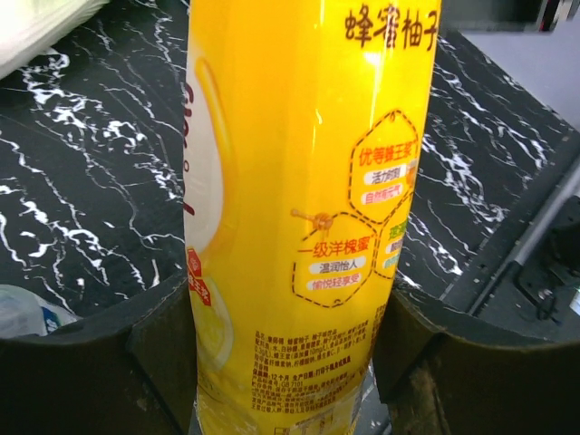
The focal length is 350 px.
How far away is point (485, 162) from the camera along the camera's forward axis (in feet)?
1.66

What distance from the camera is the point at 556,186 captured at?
0.53 meters

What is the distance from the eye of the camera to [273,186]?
7.0 cm

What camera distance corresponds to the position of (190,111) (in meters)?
0.07

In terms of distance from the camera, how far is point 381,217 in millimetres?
79

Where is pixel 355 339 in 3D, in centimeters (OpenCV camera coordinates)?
(1.7, 3.1, 9.3)

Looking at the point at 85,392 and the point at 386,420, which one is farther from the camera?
the point at 386,420

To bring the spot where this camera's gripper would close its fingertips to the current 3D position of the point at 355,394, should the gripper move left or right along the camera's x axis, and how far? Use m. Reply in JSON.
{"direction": "right", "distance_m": 0.022}

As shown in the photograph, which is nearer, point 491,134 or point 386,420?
point 386,420

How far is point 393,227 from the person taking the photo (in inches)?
3.26

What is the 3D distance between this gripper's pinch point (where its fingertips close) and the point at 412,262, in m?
0.30

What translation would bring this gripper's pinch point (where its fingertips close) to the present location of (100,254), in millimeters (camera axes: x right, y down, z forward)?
(-180, 12, 185)

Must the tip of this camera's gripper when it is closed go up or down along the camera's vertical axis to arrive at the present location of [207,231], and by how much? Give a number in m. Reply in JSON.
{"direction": "up", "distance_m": 0.017}

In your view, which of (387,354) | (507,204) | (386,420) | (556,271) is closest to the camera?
(387,354)

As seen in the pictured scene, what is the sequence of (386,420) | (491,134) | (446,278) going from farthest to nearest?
(491,134), (446,278), (386,420)

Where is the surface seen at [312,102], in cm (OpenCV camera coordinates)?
(0.4, -2.1, 6.4)

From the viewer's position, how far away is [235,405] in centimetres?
9.8

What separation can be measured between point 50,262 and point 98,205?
0.07 metres

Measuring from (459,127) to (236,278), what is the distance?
0.54 m

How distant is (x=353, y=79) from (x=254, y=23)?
0.02 m

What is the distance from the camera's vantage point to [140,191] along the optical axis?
1.205 feet

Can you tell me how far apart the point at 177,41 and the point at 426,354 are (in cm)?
49.7

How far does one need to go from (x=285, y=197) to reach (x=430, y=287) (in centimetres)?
38.1

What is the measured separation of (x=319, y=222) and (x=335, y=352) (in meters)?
0.04

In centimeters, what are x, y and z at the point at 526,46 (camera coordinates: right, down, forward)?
(41.7, -30.9, 61.9)

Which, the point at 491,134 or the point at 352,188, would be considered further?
the point at 491,134

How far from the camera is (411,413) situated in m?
0.09
